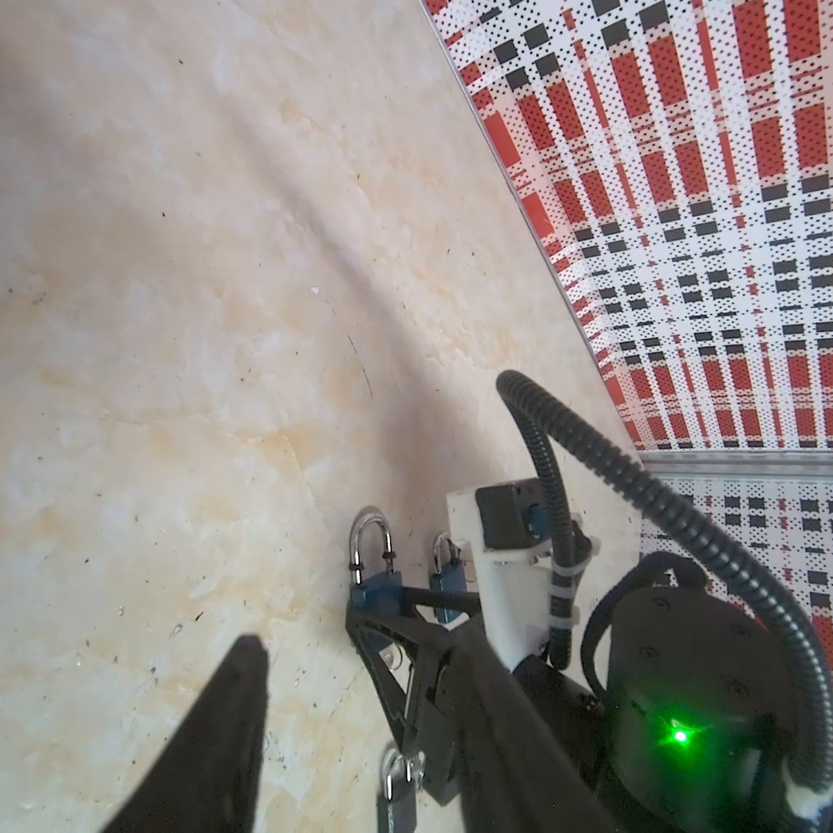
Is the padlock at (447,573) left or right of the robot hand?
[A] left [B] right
B
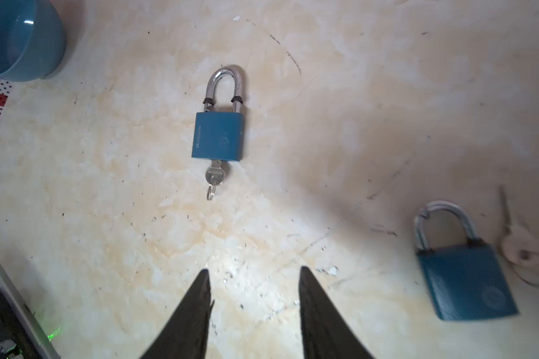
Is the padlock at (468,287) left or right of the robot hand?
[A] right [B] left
A
